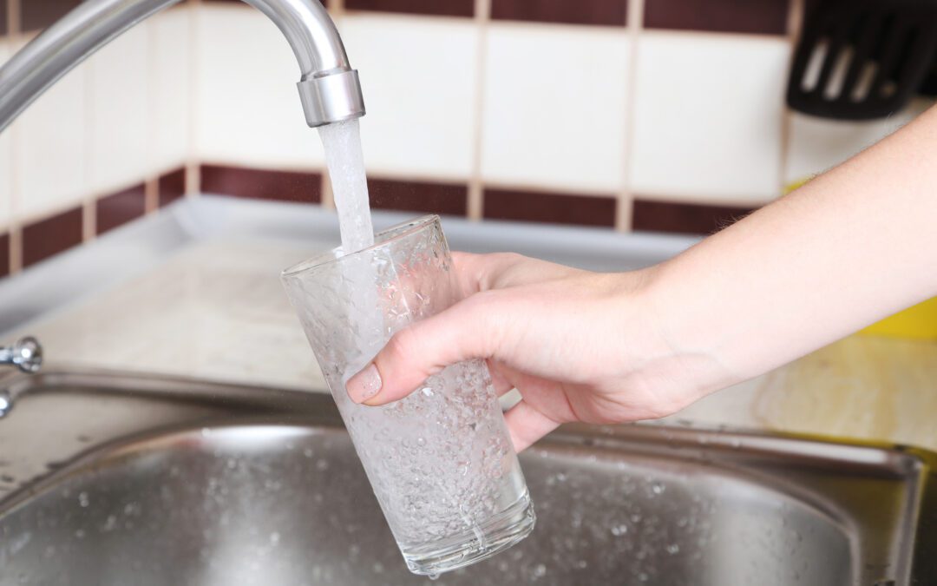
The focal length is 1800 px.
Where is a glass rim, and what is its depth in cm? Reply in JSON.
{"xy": [377, 244], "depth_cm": 70.3}
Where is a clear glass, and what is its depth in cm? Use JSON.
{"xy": [422, 430], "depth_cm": 73.0}
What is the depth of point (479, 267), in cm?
84.3
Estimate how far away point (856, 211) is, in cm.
73.0
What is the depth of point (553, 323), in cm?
74.4
